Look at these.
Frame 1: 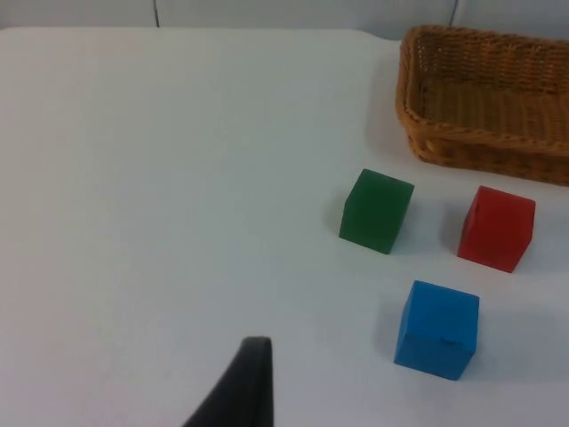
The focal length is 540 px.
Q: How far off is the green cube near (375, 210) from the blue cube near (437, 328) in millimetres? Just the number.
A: 118
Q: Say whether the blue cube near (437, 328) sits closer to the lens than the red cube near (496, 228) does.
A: Yes.
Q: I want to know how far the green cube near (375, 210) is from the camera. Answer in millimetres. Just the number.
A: 468
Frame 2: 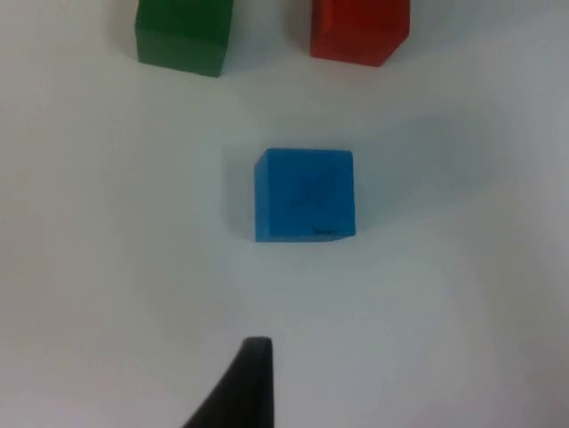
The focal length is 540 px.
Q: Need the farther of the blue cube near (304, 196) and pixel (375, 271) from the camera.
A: pixel (375, 271)
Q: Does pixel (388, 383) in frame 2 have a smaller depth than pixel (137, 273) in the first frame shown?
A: Yes.
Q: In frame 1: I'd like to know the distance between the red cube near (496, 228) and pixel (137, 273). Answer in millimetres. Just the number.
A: 310
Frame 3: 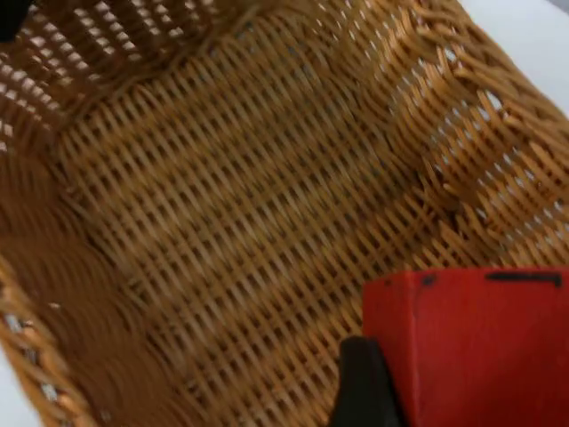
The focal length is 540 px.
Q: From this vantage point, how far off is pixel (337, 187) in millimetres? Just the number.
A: 238
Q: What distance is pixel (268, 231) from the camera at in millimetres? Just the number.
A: 232
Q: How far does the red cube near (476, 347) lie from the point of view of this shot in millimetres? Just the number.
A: 84
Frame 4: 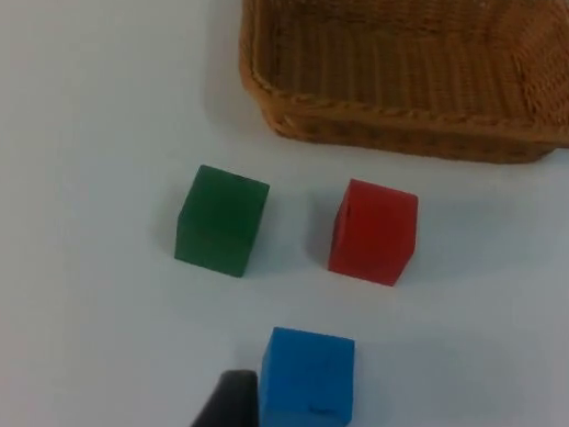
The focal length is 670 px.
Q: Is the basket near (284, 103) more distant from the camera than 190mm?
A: Yes.
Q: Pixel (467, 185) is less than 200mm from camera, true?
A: No.
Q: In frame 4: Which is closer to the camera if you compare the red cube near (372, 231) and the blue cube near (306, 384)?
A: blue cube
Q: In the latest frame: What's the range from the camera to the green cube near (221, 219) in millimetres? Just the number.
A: 431
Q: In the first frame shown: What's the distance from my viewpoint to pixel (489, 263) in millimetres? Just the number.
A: 491
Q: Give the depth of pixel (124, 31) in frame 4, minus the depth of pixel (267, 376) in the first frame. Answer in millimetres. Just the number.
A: 489
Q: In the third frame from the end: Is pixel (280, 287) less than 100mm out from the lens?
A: No.
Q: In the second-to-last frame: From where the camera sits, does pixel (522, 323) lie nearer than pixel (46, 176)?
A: Yes.
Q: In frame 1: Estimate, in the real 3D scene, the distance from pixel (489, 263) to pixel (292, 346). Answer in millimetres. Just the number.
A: 197
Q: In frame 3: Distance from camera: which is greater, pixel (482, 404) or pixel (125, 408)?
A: pixel (125, 408)
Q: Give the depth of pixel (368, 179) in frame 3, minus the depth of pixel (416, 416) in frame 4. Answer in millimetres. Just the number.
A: -190
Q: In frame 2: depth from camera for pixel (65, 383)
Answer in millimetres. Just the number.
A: 309
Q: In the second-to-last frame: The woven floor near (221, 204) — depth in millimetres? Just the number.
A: 236
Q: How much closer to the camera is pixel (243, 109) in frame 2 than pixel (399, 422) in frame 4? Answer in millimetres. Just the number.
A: 74
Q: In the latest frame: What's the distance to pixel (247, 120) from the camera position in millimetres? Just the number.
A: 553
